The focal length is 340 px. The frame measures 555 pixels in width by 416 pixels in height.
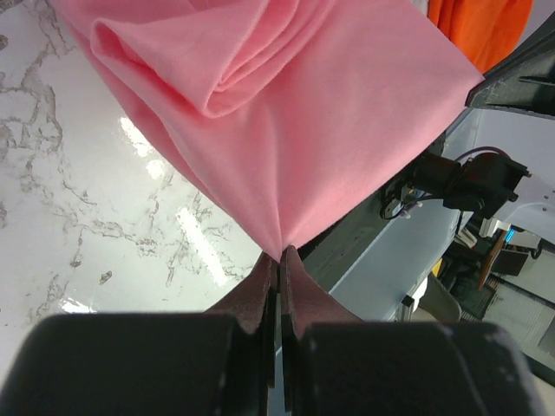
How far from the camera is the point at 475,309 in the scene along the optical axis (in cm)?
359.8

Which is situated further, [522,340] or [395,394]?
[522,340]

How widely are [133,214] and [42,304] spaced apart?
0.078 metres

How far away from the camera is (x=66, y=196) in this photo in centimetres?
19.6

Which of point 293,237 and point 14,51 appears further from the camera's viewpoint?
point 14,51

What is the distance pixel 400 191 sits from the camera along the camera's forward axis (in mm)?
537

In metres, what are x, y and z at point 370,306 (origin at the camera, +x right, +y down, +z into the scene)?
(0.186, 0.204, 0.715)

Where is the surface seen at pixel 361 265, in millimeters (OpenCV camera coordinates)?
(134, 96, 581)

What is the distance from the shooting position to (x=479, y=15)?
1.456ft

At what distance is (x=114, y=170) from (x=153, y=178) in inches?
1.11

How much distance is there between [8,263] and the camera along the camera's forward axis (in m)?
0.188

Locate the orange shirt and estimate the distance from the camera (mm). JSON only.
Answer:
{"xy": [481, 26], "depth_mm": 468}

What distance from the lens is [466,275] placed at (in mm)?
3520

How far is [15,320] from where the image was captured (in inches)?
7.99

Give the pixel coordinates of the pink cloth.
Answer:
(295, 113)

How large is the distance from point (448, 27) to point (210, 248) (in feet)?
1.292

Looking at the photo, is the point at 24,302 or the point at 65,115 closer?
the point at 65,115

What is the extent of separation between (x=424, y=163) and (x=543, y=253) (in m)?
4.009

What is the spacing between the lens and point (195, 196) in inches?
10.45
